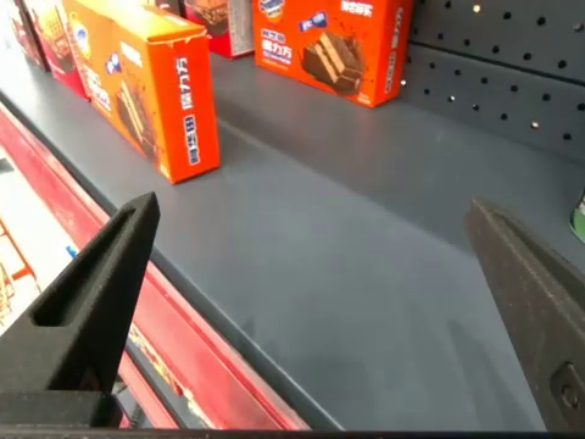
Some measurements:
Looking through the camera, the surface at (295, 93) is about 0.447 m away.
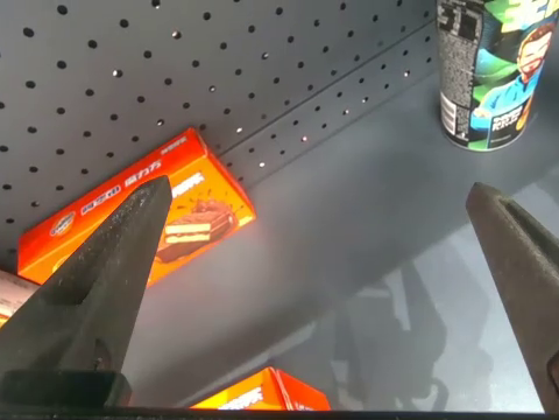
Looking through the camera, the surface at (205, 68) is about 0.295 m away.
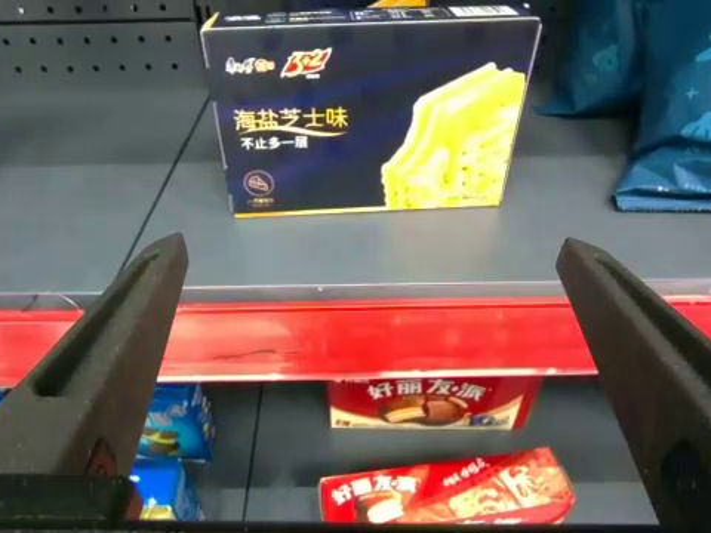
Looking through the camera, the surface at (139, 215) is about 0.290 m away.
